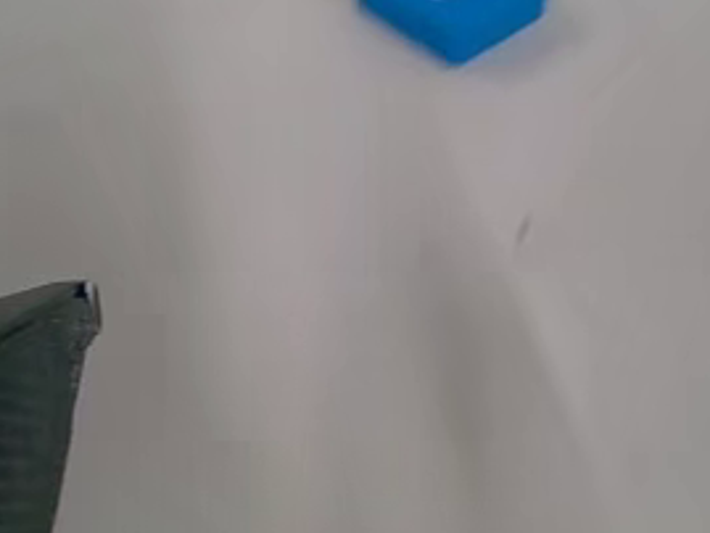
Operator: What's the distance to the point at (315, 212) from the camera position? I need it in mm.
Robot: 201mm
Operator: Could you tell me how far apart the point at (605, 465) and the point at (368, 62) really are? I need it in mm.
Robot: 104mm
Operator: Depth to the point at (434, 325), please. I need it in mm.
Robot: 185mm
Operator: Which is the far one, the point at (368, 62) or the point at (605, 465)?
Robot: the point at (368, 62)
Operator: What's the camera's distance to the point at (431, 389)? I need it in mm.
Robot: 177mm
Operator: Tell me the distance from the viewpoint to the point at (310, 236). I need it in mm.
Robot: 198mm
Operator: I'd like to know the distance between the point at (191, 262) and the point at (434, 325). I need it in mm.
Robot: 46mm
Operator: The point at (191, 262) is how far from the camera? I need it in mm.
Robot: 192mm
